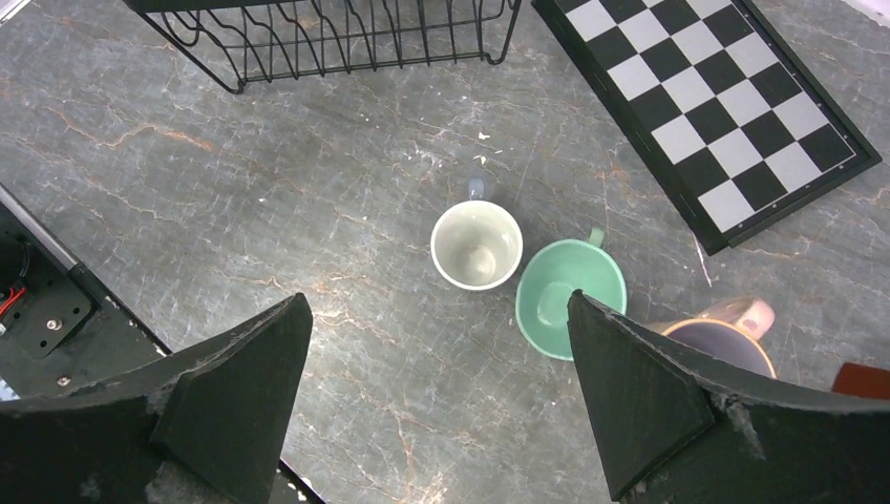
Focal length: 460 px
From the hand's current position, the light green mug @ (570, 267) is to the right.
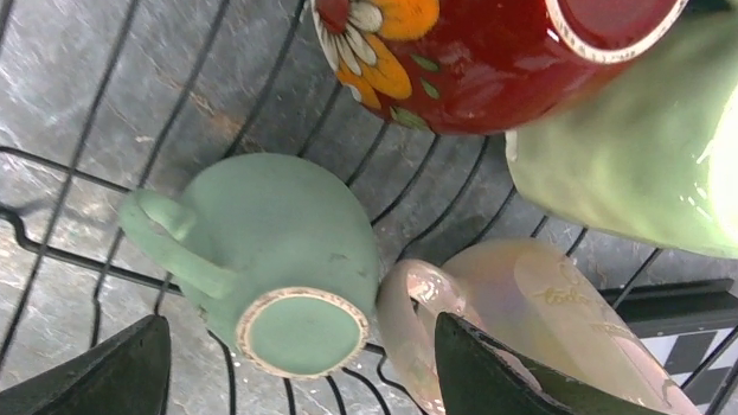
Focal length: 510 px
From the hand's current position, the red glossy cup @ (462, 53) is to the right.
